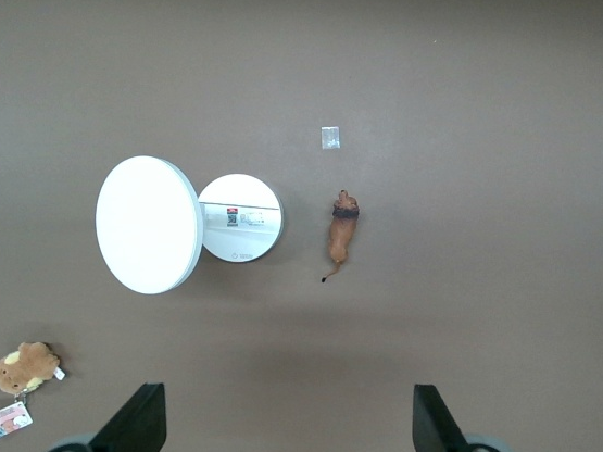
Q: camera to the white stand at [240, 217] distance pls
A: It's 57.0 centimeters away.
Q: camera to the spot at pixel [142, 417] distance pls
A: It's 13.1 centimeters away.
Q: camera to the spot at pixel [478, 337] distance pls
A: It's 57.7 centimeters away.
Q: camera to the spot at pixel [349, 326] distance pls
A: It's 58.9 centimeters away.
Q: camera to the spot at pixel [287, 176] distance pls
A: It's 58.9 centimeters away.
